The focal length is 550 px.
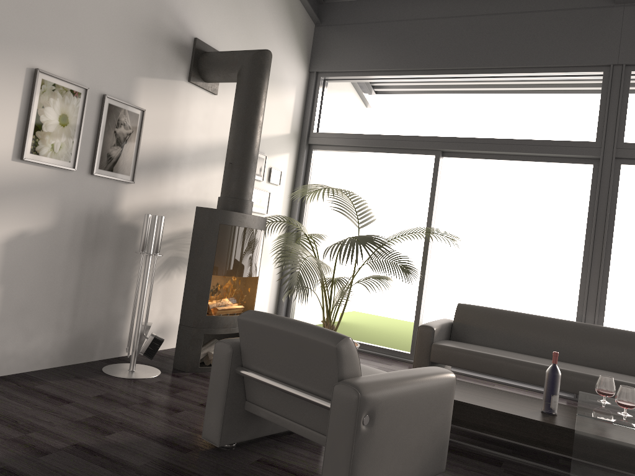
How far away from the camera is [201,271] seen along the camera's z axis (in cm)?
412

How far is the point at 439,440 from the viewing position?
2.66 metres

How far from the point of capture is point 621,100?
16.4ft

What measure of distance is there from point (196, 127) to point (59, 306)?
1888 millimetres

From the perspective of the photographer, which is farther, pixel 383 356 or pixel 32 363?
pixel 383 356

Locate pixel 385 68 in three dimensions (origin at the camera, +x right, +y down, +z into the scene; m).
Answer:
(0.75, -1.63, 6.04)

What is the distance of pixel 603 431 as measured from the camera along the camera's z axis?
2950 millimetres

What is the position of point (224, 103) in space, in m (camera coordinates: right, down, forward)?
(-0.87, -1.05, 5.13)

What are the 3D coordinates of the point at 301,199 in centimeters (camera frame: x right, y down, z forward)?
(-19, -20, 644)

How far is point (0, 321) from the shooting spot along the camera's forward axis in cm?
338

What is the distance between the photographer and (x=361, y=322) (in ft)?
26.8

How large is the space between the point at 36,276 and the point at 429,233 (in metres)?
3.69

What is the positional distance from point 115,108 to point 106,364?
1867mm

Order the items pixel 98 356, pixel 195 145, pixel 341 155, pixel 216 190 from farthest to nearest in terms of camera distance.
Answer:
pixel 341 155
pixel 216 190
pixel 195 145
pixel 98 356

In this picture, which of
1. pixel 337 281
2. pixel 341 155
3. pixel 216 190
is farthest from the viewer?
pixel 341 155

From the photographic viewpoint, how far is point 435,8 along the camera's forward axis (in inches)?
231

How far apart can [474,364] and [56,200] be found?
3.25 m

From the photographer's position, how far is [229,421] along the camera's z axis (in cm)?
271

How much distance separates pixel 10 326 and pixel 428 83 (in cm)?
596

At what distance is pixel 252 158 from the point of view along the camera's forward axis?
4470 millimetres

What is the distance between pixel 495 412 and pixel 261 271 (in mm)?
3266

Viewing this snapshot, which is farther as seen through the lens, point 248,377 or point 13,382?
point 13,382

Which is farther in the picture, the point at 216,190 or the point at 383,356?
the point at 383,356
